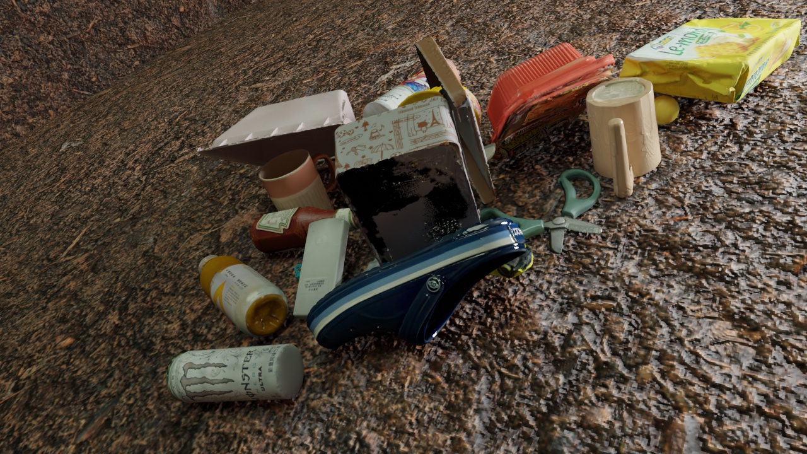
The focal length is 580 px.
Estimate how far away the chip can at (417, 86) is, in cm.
104.1
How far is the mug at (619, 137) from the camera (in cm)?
72.6
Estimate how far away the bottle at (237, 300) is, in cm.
76.6
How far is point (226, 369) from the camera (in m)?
0.61
